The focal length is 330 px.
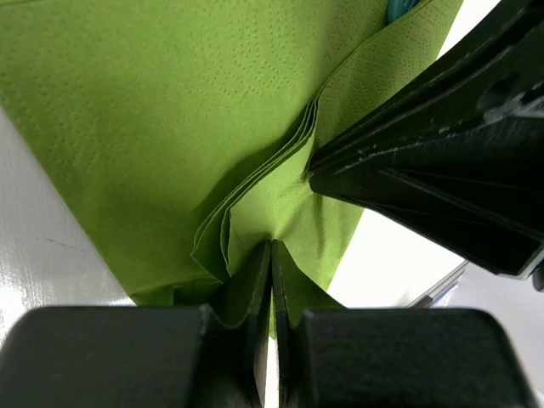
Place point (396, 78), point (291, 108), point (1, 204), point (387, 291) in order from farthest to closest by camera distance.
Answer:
point (387, 291) > point (396, 78) > point (291, 108) > point (1, 204)

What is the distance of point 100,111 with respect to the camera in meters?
0.077

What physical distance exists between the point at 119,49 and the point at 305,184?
86 mm

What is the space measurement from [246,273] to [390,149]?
0.060 m

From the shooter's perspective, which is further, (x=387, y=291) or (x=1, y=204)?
(x=387, y=291)

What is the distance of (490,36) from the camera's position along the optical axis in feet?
0.302

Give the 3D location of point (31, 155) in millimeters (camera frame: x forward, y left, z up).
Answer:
(72, 53, 12)

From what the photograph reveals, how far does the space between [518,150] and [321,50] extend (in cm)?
6.6

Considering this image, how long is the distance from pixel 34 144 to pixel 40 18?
0.083 ft

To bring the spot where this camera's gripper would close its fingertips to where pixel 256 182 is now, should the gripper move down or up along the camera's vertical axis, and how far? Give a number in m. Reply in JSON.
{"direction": "up", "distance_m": 0.027}

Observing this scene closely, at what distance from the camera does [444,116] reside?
9.0cm

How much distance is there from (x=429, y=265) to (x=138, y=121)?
42.0 centimetres

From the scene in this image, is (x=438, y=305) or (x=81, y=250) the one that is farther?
(x=438, y=305)

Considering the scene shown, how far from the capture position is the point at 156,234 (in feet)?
0.351

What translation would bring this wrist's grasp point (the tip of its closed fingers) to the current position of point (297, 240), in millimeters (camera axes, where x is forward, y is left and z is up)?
(9, -13, 2)

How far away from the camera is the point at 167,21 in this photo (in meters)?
0.077

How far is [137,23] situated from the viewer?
0.239ft

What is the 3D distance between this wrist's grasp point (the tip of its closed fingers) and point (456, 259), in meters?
0.492

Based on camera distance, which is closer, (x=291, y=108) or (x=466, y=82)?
(x=466, y=82)

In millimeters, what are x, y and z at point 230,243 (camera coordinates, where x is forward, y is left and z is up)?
(123, 16, -13)

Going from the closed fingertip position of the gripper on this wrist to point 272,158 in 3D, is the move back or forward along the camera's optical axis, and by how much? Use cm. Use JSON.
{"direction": "back", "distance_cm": 2.9}

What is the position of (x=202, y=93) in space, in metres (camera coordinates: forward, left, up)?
(0.092, 0.020, 0.032)

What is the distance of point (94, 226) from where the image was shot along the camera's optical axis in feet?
0.299

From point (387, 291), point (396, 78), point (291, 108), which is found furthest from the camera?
point (387, 291)

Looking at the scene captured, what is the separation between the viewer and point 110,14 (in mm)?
69

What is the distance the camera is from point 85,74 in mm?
72

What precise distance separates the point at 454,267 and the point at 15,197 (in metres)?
0.615
